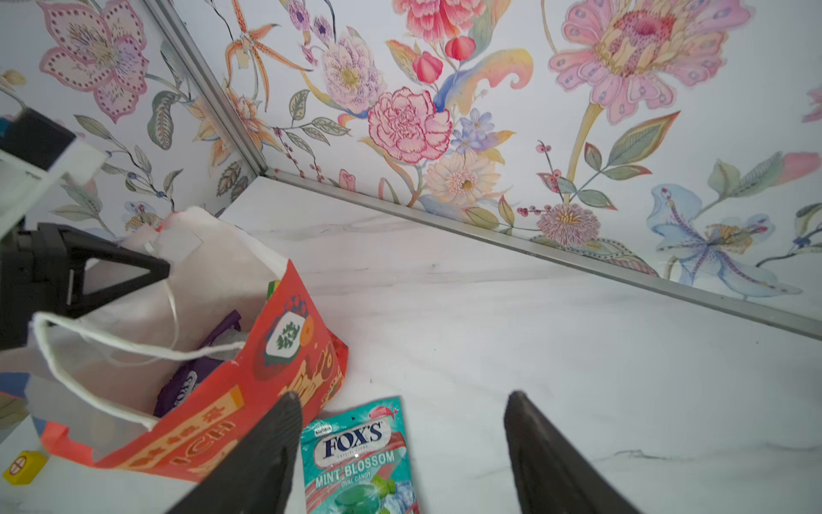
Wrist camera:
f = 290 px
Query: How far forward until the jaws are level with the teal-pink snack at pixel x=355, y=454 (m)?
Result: 0.147 m in the pointing direction.
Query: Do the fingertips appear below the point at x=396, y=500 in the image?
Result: No.
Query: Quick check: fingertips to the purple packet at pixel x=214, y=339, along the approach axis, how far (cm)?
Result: 21.9 cm forward.
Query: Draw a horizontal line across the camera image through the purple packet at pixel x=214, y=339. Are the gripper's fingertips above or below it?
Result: The gripper's fingertips appear below the purple packet at pixel x=214, y=339 in the camera image.
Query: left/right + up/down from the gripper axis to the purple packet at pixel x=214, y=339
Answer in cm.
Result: You'd move 24.5 cm to the left and 17.8 cm down.
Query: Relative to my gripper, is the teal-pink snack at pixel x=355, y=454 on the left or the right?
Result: Left, that's it.
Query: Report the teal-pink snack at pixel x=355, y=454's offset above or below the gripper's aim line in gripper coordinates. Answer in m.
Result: Go 0.283 m down.
